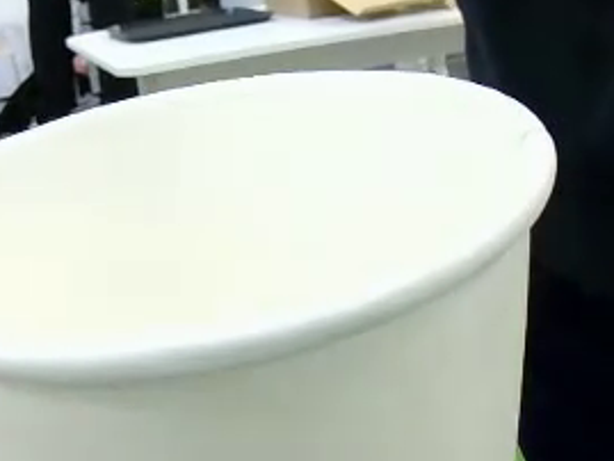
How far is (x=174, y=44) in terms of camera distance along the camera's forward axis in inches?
63.38

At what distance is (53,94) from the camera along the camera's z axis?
4.632m

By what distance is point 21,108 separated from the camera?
4764 millimetres

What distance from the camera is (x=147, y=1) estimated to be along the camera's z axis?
458.8cm

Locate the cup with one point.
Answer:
[217,407]

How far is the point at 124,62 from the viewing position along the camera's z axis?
4.892ft

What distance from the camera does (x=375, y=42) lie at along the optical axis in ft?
5.189
